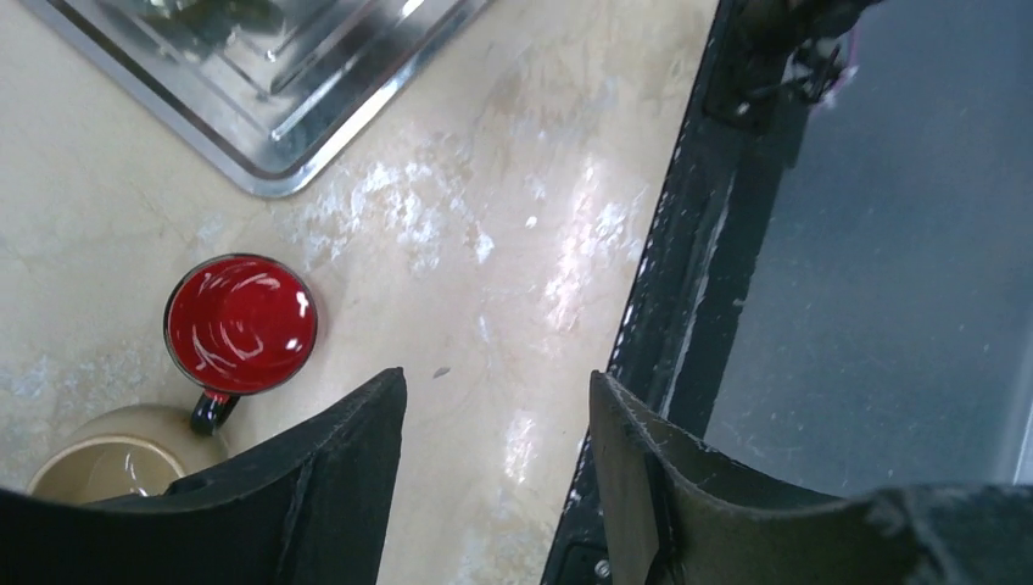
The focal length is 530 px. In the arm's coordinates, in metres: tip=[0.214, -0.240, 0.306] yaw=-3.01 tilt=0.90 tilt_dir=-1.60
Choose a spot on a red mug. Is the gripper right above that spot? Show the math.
Red mug: at (241, 319)
Where the gripper would land: (440, 339)
Offset right in the image ≈ -0.148 m
Offset up in the image ≈ 0.017 m
Image right, in the arm's axes = (cos(yaw), sin(yaw)) = (cos(-3.01), sin(-3.01)) = (-0.991, -0.131)
Image up, in the arm's axes = (-sin(yaw), cos(yaw)) = (0.131, -0.991)
Move = offset right × image right + offset up × image up = -0.148 × (-0.991, -0.131) + 0.017 × (0.131, -0.991) = (0.149, 0.003) m
Target = tip + move = (0.214, -0.240) + (0.149, 0.003) = (0.363, -0.237) m
Length of the move = √(0.149² + 0.003²) = 0.149 m
Lined up (within 0.02 m)? 0.149 ≥ 0.02, so no
